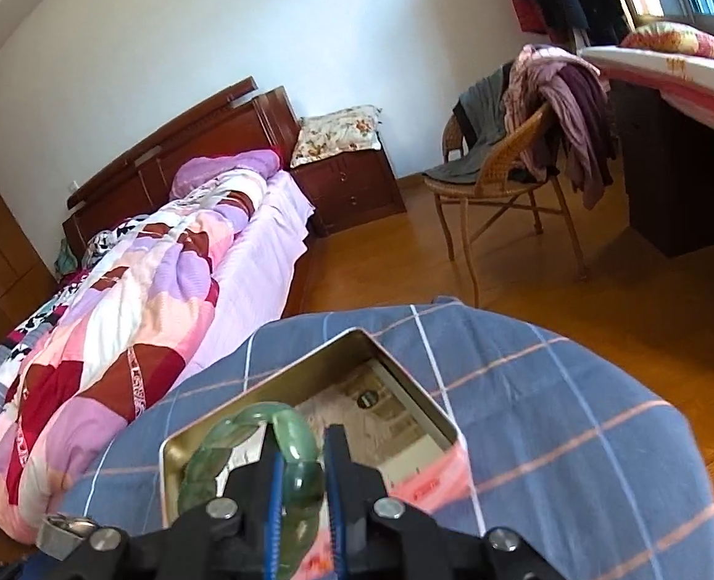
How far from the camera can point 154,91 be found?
6.603 ft

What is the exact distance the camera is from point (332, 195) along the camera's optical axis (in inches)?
81.58

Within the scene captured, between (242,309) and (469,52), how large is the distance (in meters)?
2.024

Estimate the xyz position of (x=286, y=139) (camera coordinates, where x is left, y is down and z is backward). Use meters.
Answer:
(0.370, -0.864, -2.015)

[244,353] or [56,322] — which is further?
[56,322]

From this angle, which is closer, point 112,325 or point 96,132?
point 112,325

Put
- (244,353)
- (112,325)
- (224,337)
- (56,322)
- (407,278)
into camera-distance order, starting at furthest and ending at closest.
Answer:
(407,278)
(56,322)
(224,337)
(112,325)
(244,353)

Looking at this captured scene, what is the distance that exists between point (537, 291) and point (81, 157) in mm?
3023

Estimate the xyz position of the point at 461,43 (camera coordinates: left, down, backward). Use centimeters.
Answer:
(-68.4, -150.1, -188.4)

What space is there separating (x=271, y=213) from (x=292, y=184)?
0.472 meters

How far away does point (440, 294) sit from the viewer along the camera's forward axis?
4.617 feet

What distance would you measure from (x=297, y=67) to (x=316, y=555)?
238.1 centimetres

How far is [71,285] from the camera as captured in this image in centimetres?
174.0

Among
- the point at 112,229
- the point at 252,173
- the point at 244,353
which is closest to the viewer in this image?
the point at 244,353

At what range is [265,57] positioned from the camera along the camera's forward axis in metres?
1.950

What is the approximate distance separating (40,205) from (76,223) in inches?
24.08

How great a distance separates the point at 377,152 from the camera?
1.924 metres

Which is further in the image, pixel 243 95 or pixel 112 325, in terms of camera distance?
pixel 243 95

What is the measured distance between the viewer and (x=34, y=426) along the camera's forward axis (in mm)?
588

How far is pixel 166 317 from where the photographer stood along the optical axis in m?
0.753

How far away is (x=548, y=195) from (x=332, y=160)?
1.107 m

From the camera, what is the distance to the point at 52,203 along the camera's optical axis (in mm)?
2371

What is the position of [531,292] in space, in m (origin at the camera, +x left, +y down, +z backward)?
(-0.610, -0.009, -1.222)
